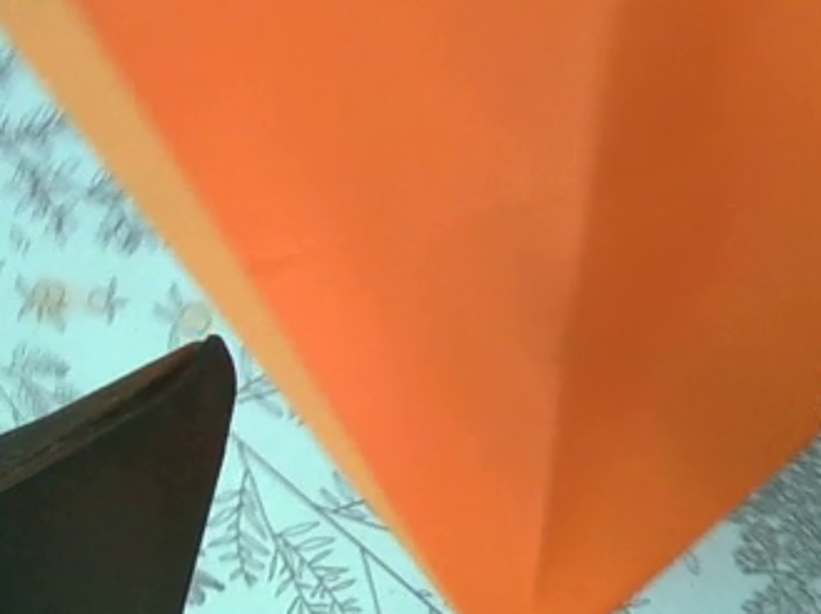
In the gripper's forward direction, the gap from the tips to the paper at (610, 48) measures 14cm.
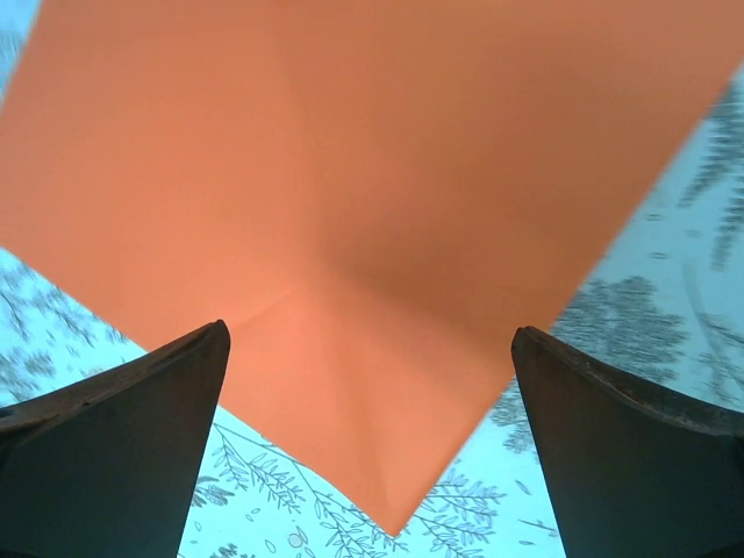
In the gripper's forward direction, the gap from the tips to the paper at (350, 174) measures 8cm.
